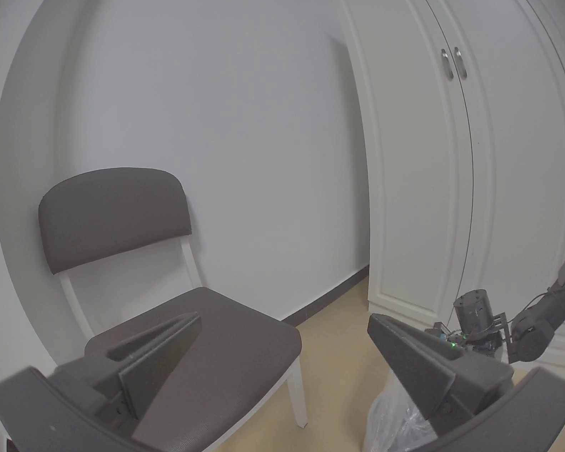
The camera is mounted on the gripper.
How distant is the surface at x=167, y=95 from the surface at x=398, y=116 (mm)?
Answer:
776 mm
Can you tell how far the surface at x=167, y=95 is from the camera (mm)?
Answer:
434 mm
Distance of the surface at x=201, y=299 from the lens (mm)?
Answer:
442 mm
